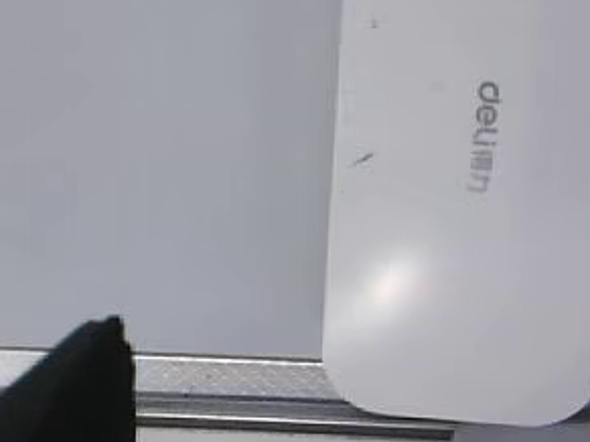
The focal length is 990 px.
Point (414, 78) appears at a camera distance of 20.3 centimeters.
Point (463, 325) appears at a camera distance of 21.5 centimeters.
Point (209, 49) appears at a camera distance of 24.2 centimeters.
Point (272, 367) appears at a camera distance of 25.6 centimeters.
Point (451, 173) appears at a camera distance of 20.6 centimeters.
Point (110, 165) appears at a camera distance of 25.2 centimeters.
